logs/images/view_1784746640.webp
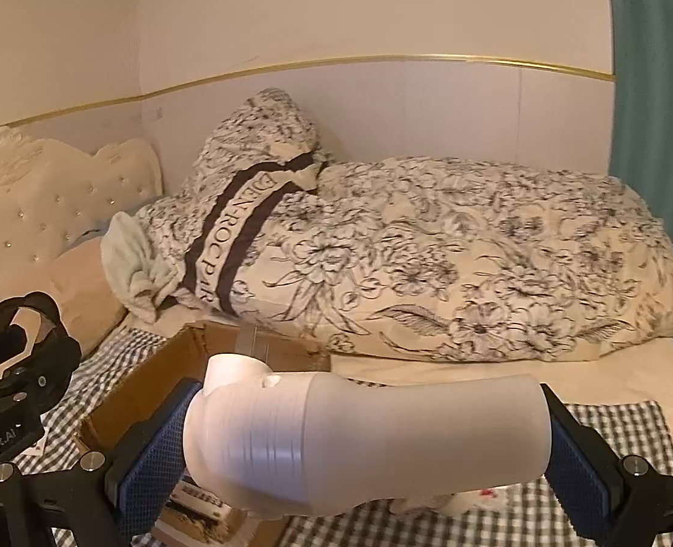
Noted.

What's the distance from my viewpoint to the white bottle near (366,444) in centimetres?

8.7 centimeters.

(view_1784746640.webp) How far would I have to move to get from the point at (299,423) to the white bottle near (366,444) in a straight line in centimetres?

1.8 centimeters.

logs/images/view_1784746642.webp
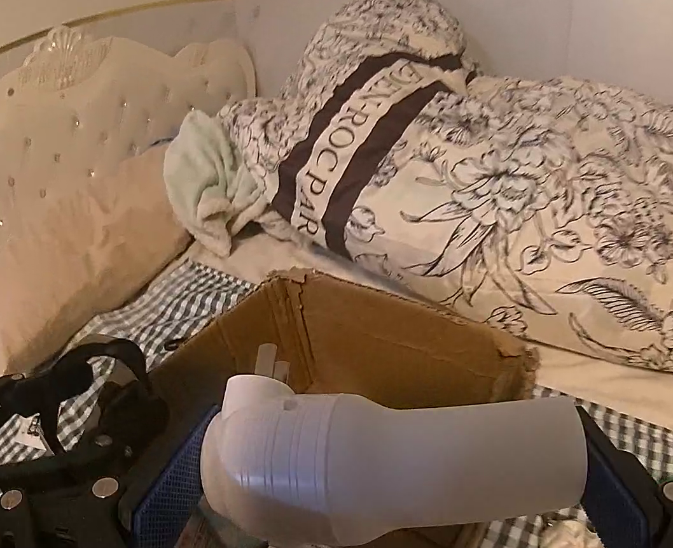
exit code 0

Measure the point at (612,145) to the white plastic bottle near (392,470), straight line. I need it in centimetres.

55.1 centimeters.

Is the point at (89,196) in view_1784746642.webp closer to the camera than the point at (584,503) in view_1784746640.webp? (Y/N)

N.

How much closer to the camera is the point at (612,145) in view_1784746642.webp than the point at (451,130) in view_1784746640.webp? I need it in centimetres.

72.2 centimeters.

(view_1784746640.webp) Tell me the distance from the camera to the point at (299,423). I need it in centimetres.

8.8 centimeters.

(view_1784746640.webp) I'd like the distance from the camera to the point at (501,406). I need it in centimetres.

8.9 centimeters.

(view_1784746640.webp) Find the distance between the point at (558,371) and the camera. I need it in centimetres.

55.2 centimeters.

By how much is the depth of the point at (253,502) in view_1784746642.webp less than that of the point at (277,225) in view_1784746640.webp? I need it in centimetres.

61.9 centimeters.

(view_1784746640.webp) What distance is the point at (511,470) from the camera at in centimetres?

8.3 centimeters.

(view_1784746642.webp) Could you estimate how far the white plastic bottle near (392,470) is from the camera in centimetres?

8.4 centimeters.

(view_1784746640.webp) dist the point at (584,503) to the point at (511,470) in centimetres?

2.4 centimeters.

